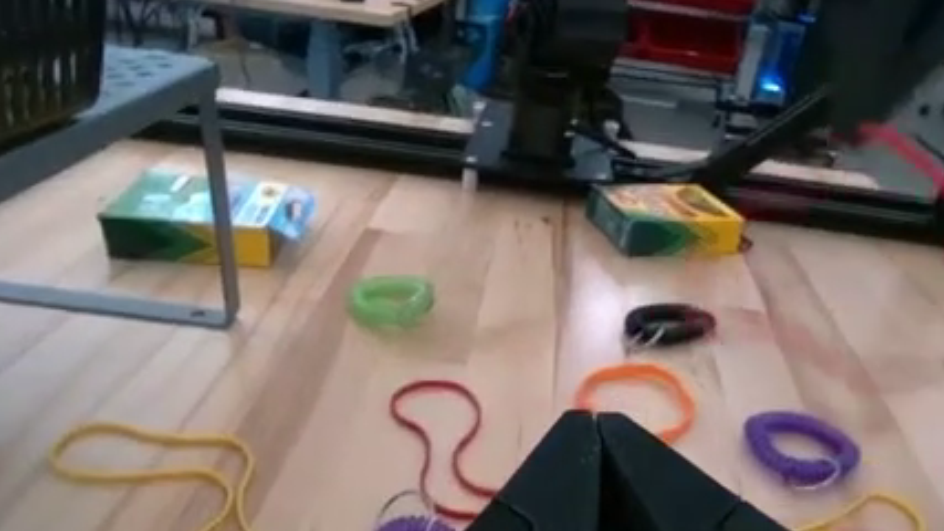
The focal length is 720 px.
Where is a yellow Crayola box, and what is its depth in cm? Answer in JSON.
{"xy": [662, 217], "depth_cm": 51.6}
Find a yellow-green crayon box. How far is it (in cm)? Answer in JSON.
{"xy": [155, 222], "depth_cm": 42.0}
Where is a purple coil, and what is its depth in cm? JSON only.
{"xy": [416, 529], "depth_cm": 27.2}
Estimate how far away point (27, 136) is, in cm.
21.5
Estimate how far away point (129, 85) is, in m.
0.28
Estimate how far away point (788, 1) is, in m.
3.54
